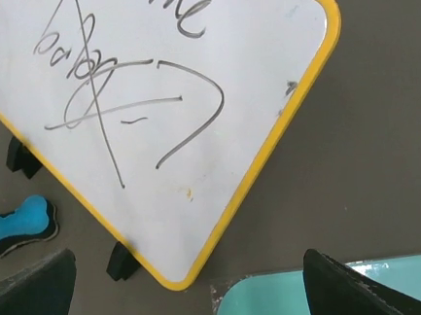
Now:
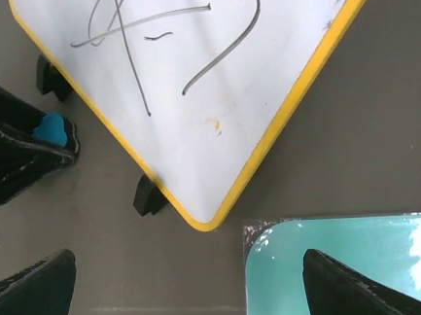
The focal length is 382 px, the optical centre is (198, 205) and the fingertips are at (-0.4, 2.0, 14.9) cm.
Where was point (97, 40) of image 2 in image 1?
[73, 123]
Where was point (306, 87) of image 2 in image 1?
[265, 159]
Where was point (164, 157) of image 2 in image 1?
[137, 224]
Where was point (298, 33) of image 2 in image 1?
[255, 118]
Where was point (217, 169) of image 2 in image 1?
[190, 231]
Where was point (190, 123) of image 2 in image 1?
[163, 193]
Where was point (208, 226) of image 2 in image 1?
[181, 284]
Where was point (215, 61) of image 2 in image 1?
[186, 141]
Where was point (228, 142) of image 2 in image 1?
[199, 207]
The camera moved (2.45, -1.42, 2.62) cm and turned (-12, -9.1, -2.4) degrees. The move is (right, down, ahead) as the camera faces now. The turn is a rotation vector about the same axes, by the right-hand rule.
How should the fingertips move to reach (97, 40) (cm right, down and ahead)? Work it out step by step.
In image 1: (73, 123)
Lens distortion: small
With the camera's turn undone = (73, 123) rotated by (12, 9.1, 2.4) degrees = (137, 35)
Shift in x = 137 - 97 = 40 px
Pixels from centre = 137 - 198 = -61 px
Depth = (focal length * move right - pixels from centre * move ahead) / shift = (382 * 2.45 - (-61) * 2.62) / 40 = (935.9 - (-159.82)) / 40 = 1095.72 / 40 = 27.4 cm
Right of the camera = (x - centre x) * depth / focal length = (97 - 198) * 27.4 / 382 = -7.2 cm
Down from the camera = (y - centre y) * depth / focal length = (40 - 205) * 27.4 / 382 = -11.8 cm
From the fingertips = (right, down, depth) - fingertips = (-7.2, -11.8, 27.4) - (-0.4, 2.0, 14.9) = (-6.8, -13.8, 12.5) cm
Would the fingertips close on that exact spot? no
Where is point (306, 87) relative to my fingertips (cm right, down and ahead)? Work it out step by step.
In image 1: (265, 159)
Lens distortion: small
With the camera's turn undone = (265, 159) rotated by (12, 9.1, 2.4) degrees = (339, 75)
Shift in x = 339 - 306 = 33 px
Pixels from centre = 339 - 198 = 141 px
Depth = (focal length * move right - pixels from centre * move ahead) / shift = (382 * 2.45 - 141 * 2.62) / 33 = (935.9 - 369.42) / 33 = 566.48 / 33 = 17.2 cm
Right of the camera = (x - centre x) * depth / focal length = (306 - 198) * 17.2 / 382 = 4.9 cm
Down from the camera = (y - centre y) * depth / focal length = (87 - 205) * 17.2 / 382 = -5.3 cm
From the fingertips = (right, down, depth) - fingertips = (4.9, -5.3, 17.2) - (-0.4, 2.0, 14.9) = (5.3, -7.3, 2.3) cm
Would the fingertips close on that exact spot? no
